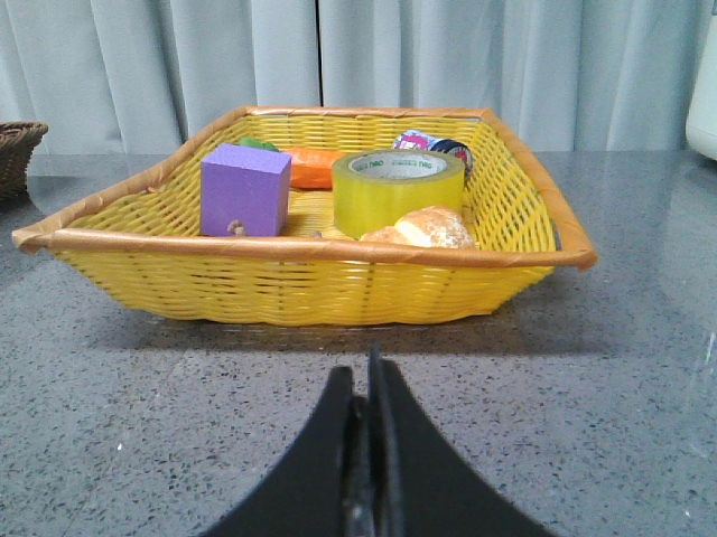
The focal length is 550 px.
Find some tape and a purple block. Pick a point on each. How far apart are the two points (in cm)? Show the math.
Tape: at (399, 188), depth ≈ 41.1 cm
Purple block: at (245, 188), depth ≈ 41.3 cm
Difference across the image ≈ 11.5 cm
Depth difference = 41.3 - 41.1 = 0.2 cm
Straight-line distance = √(difference across the image² + depth difference²) = √(11.5² + 0.2²) = 11.5 cm
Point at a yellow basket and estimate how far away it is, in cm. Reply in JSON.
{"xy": [303, 283], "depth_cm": 28.0}
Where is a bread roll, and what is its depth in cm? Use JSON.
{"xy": [426, 229], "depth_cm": 31.7}
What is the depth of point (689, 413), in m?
0.250
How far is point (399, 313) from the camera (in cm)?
30.1
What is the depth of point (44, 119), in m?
0.770
